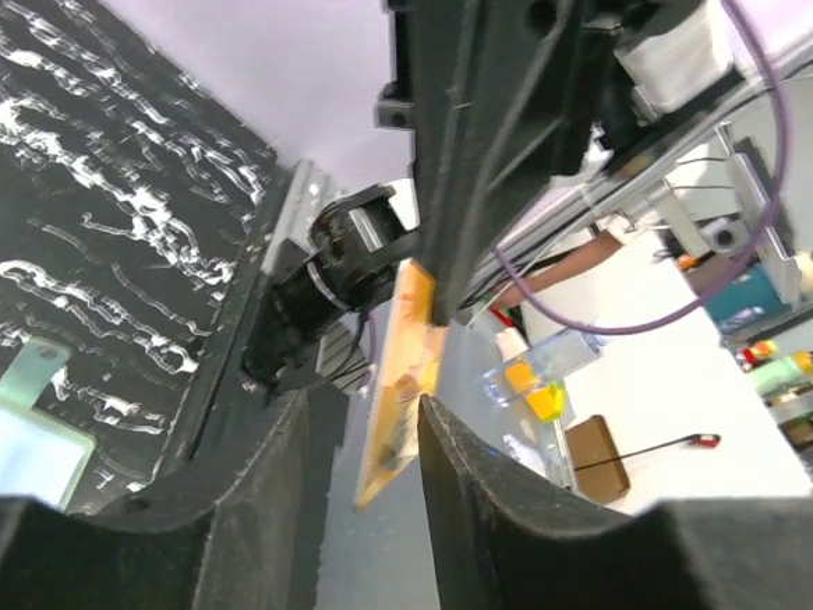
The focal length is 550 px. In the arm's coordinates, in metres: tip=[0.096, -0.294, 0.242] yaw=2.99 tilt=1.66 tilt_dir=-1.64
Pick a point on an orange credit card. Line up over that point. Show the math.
Orange credit card: pixel (407, 376)
Going straight down, the gripper lands at: (360, 406)
Offset right in the picture ≈ 0.000 m
Offset up in the picture ≈ -0.001 m
Picture right, in the arm's axes = (cos(yaw), sin(yaw)) = (cos(2.99), sin(2.99)) = (-0.989, 0.151)
Picture up, in the arm's axes = (-sin(yaw), cos(yaw)) = (-0.151, -0.989)
Move = offset right × picture right + offset up × picture up = 0.000 × (-0.989, 0.151) + (-0.001) × (-0.151, -0.989) = (0.000, 0.001) m
New position = tip + move = (0.096, -0.294) + (0.000, 0.001) = (0.096, -0.293) m
Length of the move = √(0.000² + 0.001²) = 0.001 m
Lined up before moving (within 0.02 m)? 0.001 < 0.02, so yes
